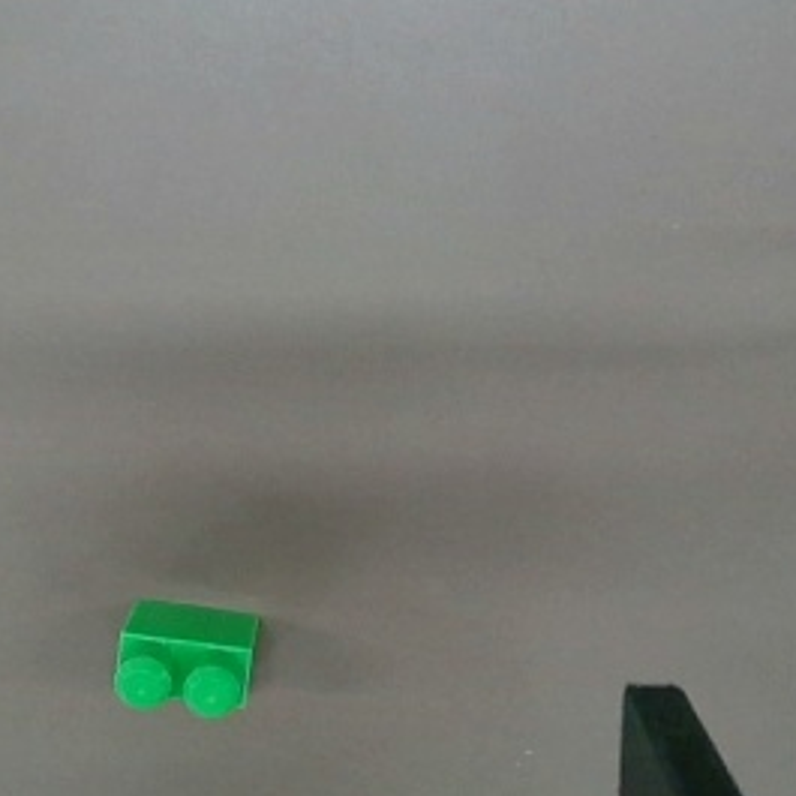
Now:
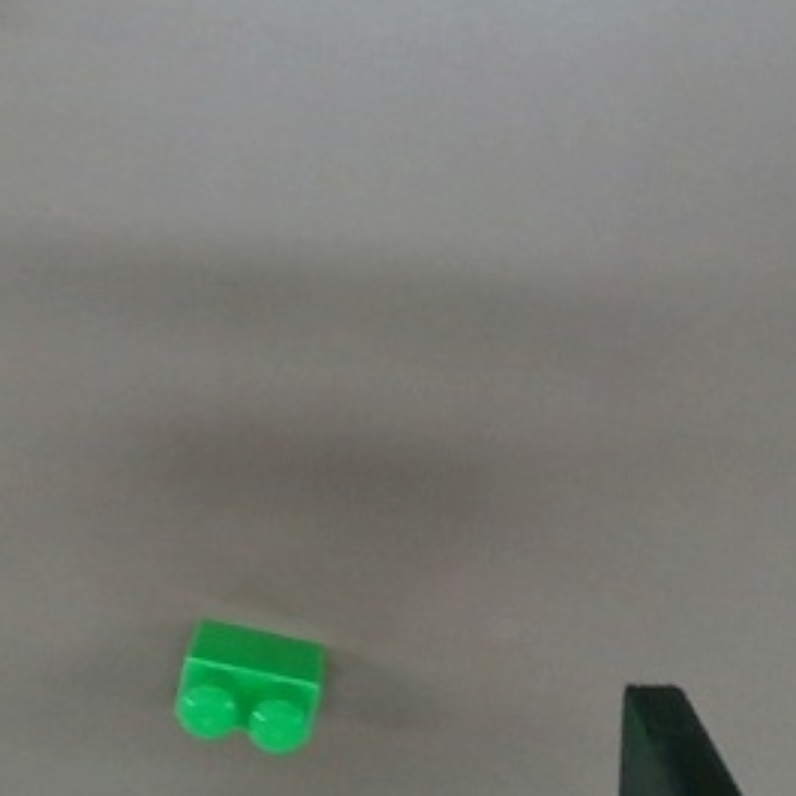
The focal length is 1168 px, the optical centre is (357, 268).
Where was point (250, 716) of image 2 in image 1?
[185, 684]
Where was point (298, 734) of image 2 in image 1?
[233, 698]
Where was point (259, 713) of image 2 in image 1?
[193, 680]
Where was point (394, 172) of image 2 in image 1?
[278, 147]
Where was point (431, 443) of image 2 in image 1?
[340, 406]
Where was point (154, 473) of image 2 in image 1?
[78, 459]
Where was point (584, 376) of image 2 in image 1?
[481, 329]
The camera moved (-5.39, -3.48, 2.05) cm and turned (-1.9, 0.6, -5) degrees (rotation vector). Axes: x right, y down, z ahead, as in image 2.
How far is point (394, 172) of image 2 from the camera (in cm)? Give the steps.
Same point in image 1: (278, 147)
Lens distortion: small
Without the rotation = (278, 147) rotated by (1.9, -0.6, 5) degrees = (278, 101)
Parallax in x = 278 − 394 = -116 px
Pixels from centre = 278 − 357 = -79 px
Depth = (focal length × move right − pixels from centre × move ahead) ÷ parallax = (1168 × (-5.39) − (-79) × 2.05) ÷ (-116) = (-6295.52 − (-161.95)) ÷ (-116) = -6133.57 ÷ (-116) = 52.9 cm
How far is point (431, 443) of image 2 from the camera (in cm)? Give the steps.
Same point in image 1: (340, 406)
Lens distortion: small
Without the rotation = (340, 406) rotated by (1.9, -0.6, 5) degrees = (318, 364)
Parallax in x = 318 − 431 = -113 px
Pixels from centre = 318 − 357 = -39 px
Depth = (focal length × move right − pixels from centre × move ahead) ÷ parallax = (1168 × (-5.39) − (-39) × 2.05) ÷ (-113) = (-6295.52 − (-79.95)) ÷ (-113) = -6215.57 ÷ (-113) = 55.0 cm
